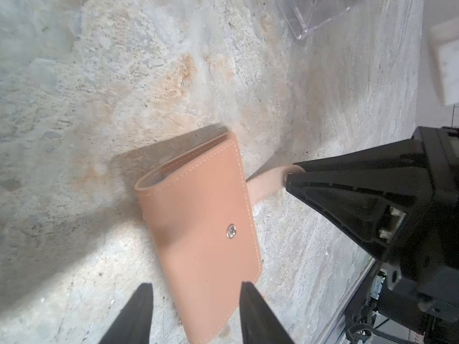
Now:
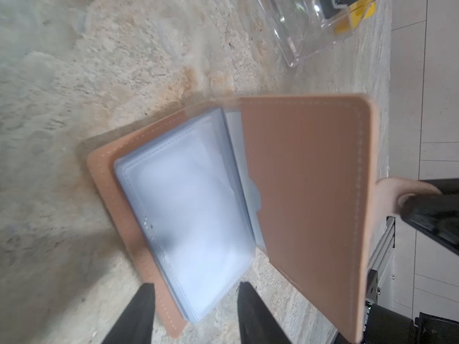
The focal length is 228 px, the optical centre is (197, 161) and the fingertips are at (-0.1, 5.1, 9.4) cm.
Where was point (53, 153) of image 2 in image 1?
[63, 150]
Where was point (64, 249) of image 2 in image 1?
[81, 233]
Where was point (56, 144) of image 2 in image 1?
[65, 141]
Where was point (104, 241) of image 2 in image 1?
[115, 224]
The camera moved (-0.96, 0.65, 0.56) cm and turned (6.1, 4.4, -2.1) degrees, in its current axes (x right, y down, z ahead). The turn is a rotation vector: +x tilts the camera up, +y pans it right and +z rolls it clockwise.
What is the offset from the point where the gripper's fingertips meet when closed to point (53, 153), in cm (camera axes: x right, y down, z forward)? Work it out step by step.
Match in image 1: (63, 150)
Lens distortion: small
With the camera's turn undone = (63, 150) rotated by (-6.1, -4.4, 2.1) degrees = (38, 169)
Disparity in y = 169 - 153 = 16 px
Pixels from centre = 169 - 161 = 8 px
Depth = (focal length * move down - pixels from centre * move ahead) / disparity = (228 * 0.65 - 8 * 0.56) / 16 = (148.2 - 4.48) / 16 = 143.72 / 16 = 9.0 cm
Right of the camera = (x - centre x) * depth / focal length = (53 - 197) * 9.0 / 228 = -5.7 cm
Down from the camera = (y - centre y) * depth / focal length = (153 - 161) * 9.0 / 228 = -0.3 cm
Offset = (right, down, depth) - fingertips = (-5.7, -0.3, 9.0) - (-0.1, 5.1, 9.4) = (-5.6, -5.4, -0.4) cm
Would closing now pinch that exact spot? no
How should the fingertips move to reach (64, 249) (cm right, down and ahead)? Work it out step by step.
Match in image 1: (81, 233)
Lens distortion: small
With the camera's turn undone = (81, 233) rotated by (-6.1, -4.4, 2.1) degrees = (49, 260)
Disparity in x = 49 - 64 = -15 px
Pixels from centre = 49 - 197 = -148 px
Depth = (focal length * move right - pixels from centre * move ahead) / disparity = (228 * (-0.96) - (-148) * 0.56) / (-15) = (-218.88 - (-82.88)) / (-15) = -136 / (-15) = 9.1 cm
Right of the camera ≈ -5.3 cm
Down from the camera ≈ 3.3 cm
Offset = (right, down, depth) - fingertips = (-5.3, 3.3, 9.1) - (-0.1, 5.1, 9.4) = (-5.2, -1.8, -0.3) cm
Would closing now pinch that exact spot? no
